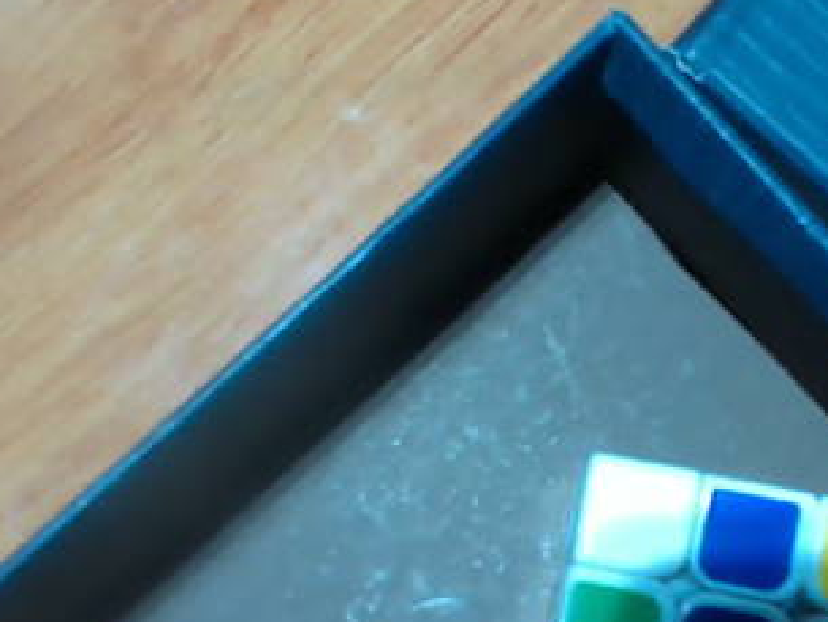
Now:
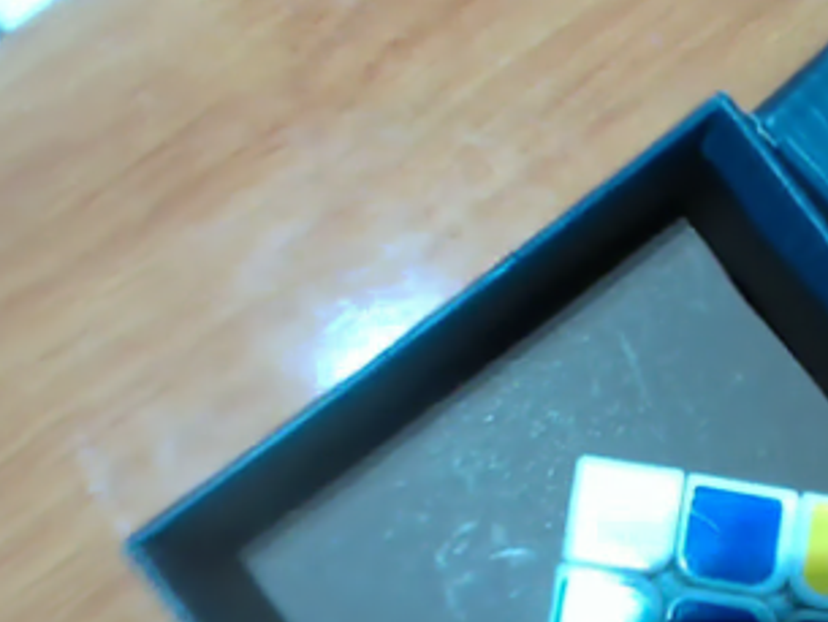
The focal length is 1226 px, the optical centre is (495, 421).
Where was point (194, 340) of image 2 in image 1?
[38, 381]
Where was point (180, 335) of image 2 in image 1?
[22, 376]
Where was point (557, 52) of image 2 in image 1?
[441, 5]
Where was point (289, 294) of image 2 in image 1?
[147, 316]
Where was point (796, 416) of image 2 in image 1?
[762, 407]
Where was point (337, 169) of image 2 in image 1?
[193, 164]
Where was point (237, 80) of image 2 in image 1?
[66, 70]
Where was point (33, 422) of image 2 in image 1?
out of view
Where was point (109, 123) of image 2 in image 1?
out of view
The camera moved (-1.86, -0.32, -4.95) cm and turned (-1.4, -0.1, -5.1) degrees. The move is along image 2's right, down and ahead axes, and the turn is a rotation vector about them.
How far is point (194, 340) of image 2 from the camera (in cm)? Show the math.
In image 1: (38, 381)
Lens distortion: small
Without the rotation = (38, 381) rotated by (1.4, 0.1, 5.1) degrees = (46, 311)
Disparity in x = 46 − 194 = -148 px
Pixels from centre = 46 − 495 = -449 px
Depth = (focal length × move right − pixels from centre × move ahead) / disparity = (1226 × (-1.86) − (-449) × (-4.95)) / (-148) = (-2280.36 − 2222.55) / (-148) = -4502.91 / (-148) = 30.4 cm
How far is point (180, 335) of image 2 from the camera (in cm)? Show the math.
In image 1: (22, 376)
Lens distortion: small
Without the rotation = (22, 376) rotated by (1.4, 0.1, 5.1) degrees = (31, 304)
Disparity in x = 31 − 180 = -149 px
Pixels from centre = 31 − 495 = -464 px
Depth = (focal length × move right − pixels from centre × move ahead) / disparity = (1226 × (-1.86) − (-464) × (-4.95)) / (-149) = (-2280.36 − 2296.8) / (-149) = -4577.16 / (-149) = 30.7 cm
